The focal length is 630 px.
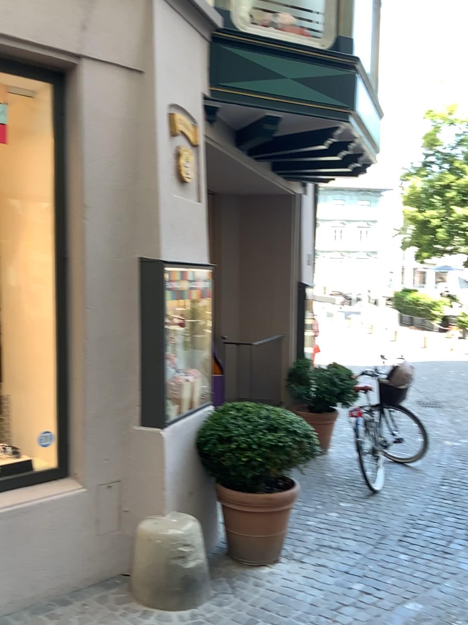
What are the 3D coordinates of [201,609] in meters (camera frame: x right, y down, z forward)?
(-0.18, 1.60, 3.38)

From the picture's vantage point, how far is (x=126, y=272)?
3.61 metres

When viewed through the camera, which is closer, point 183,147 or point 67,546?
point 67,546

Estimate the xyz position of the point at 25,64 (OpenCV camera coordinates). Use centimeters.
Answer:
(-106, -126, 330)

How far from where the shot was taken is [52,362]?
11.7 feet

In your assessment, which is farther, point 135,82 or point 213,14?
point 213,14

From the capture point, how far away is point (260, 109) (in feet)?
15.0

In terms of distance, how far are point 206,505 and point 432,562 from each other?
1.51m

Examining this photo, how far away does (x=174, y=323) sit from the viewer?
4.06 m

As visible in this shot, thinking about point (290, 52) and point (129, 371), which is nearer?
point (129, 371)

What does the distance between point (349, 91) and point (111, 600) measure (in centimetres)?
395

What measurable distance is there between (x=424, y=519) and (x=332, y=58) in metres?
3.56

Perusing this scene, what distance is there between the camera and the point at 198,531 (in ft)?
11.9

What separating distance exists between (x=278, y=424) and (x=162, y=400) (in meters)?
0.77

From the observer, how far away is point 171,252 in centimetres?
380

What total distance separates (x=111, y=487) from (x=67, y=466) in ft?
0.93

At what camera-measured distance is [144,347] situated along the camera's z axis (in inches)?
144

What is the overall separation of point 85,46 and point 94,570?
2848mm

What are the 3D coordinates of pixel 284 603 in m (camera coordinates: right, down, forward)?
(0.28, 1.61, 3.47)

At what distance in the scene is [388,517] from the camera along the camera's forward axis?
479 centimetres

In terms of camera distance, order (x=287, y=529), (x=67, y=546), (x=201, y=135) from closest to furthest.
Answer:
(x=67, y=546) < (x=201, y=135) < (x=287, y=529)

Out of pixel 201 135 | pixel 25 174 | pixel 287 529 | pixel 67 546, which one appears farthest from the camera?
pixel 287 529

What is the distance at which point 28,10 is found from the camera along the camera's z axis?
313cm
